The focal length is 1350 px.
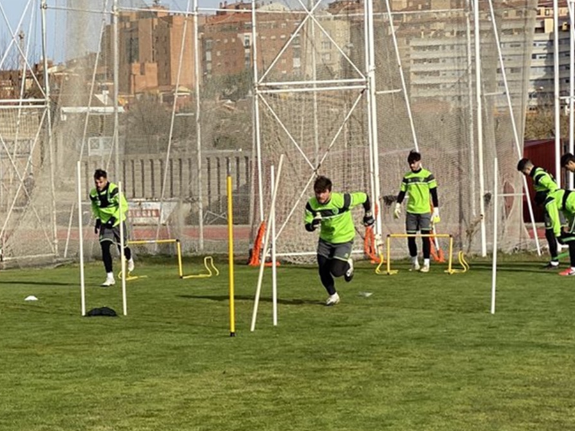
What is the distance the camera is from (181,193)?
30.1m

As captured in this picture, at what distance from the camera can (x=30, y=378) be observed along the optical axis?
1171 centimetres

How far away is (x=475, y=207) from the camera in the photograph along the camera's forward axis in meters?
27.0

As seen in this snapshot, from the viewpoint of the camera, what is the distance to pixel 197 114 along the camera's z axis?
29.8 metres

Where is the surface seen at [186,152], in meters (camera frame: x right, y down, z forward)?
(-2.27, -1.40, 30.17)

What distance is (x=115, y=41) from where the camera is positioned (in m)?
28.9

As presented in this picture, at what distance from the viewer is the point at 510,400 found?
1010 centimetres

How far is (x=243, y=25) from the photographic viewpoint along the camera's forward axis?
28988 mm

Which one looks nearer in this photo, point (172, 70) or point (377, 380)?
point (377, 380)

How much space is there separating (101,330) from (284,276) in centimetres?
800

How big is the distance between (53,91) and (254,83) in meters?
5.71

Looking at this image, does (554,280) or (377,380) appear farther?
(554,280)

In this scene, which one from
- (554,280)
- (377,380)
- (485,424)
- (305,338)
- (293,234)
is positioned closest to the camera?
(485,424)

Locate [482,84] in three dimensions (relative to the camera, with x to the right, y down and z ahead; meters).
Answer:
(3.96, -2.66, 27.28)

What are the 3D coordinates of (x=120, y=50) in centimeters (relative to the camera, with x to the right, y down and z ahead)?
(-367, -362, 2958)

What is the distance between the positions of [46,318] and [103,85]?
13.2 m

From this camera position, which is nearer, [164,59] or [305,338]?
[305,338]

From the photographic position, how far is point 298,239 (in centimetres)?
2636

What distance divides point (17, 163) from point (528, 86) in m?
11.0

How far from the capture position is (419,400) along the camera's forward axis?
10.2m

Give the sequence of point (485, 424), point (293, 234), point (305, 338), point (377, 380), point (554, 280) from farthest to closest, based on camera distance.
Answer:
point (293, 234) → point (554, 280) → point (305, 338) → point (377, 380) → point (485, 424)

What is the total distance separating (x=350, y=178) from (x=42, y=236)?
7149 mm

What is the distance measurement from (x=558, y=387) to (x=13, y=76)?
39.4 m
